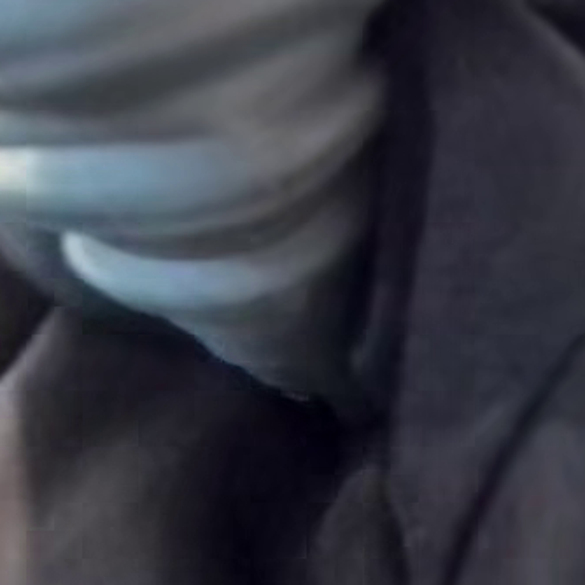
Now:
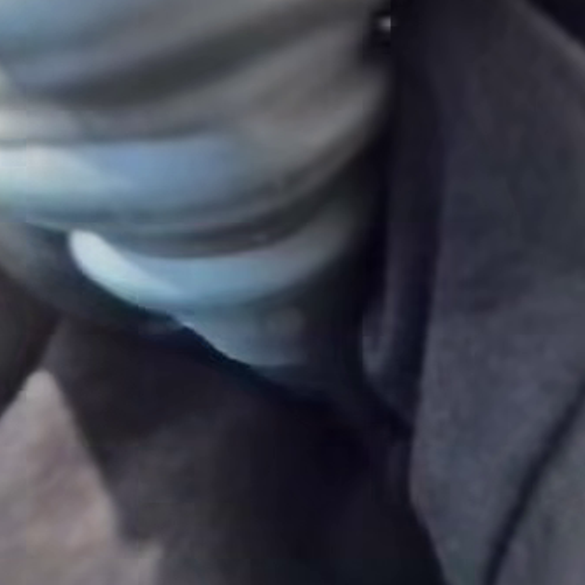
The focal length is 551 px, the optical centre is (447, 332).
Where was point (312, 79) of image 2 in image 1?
moved
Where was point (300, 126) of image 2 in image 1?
moved
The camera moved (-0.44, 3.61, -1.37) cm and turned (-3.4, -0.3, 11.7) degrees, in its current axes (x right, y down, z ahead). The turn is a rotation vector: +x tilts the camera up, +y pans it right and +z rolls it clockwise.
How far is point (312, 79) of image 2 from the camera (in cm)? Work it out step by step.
Same point in image 1: it moved, so can't triangulate
Estimated depth ~ 3.7 cm
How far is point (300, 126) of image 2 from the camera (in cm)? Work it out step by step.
Same point in image 1: it moved, so can't triangulate
Estimated depth ~ 3.7 cm
